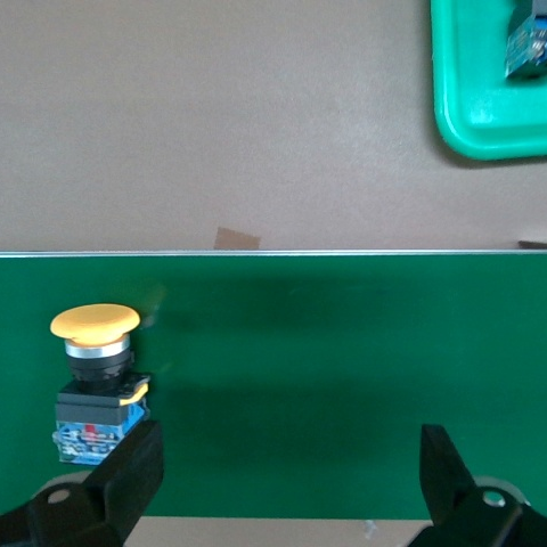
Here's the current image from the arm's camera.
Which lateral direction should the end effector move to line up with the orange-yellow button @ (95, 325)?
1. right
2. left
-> 2. left
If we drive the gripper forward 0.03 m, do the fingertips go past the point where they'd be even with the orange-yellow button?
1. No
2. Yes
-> 1. No
